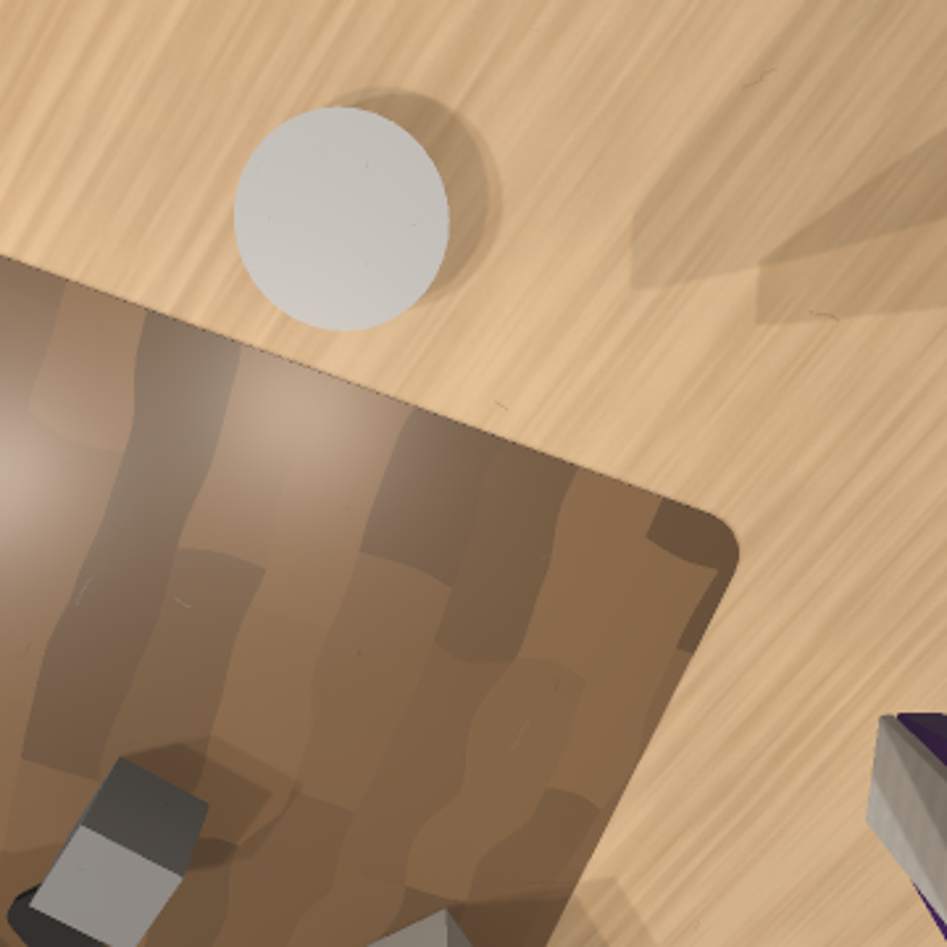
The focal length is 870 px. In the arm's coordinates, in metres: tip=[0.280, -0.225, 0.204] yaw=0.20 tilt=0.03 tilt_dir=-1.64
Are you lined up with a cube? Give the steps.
Cube: pixel (122, 856)
Spot straight below the gripper: (421, 457)
Offset right in the picture ~ -0.074 m
Offset up in the picture ~ -0.093 m
Picture right, in the arm's axes = (cos(yaw), sin(yaw)) = (cos(0.20), sin(0.20)) = (0.980, 0.199)
Picture up, in the arm's axes = (-sin(yaw), cos(yaw)) = (-0.199, 0.980)
Move = offset right * picture right + offset up * picture up = -0.074 * (0.980, 0.199) + (-0.093) * (-0.199, 0.980) = (-0.054, -0.106) m
New position = tip + move = (0.280, -0.225) + (-0.054, -0.106) = (0.226, -0.331) m
Length of the move = sqrt((-0.054)**2 + (-0.106)**2) = 0.119 m
Lined up (within 0.02 m)? 0.119 >= 0.02, so no
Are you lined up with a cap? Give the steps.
Cap: pixel (340, 219)
Spot straight below the gripper: (421, 457)
Offset right in the picture ~ -0.016 m
Offset up in the picture ~ 0.056 m
Picture right, in the arm's axes = (cos(yaw), sin(yaw)) = (cos(0.20), sin(0.20)) = (0.980, 0.199)
Picture up, in the arm's axes = (-sin(yaw), cos(yaw)) = (-0.199, 0.980)
Move = offset right * picture right + offset up * picture up = -0.016 * (0.980, 0.199) + 0.056 * (-0.199, 0.980) = (-0.027, 0.052) m
New position = tip + move = (0.280, -0.225) + (-0.027, 0.052) = (0.253, -0.173) m
Length of the move = sqrt((-0.027)**2 + 0.052**2) = 0.059 m
Lined up (within 0.02 m)? 0.059 >= 0.02, so no
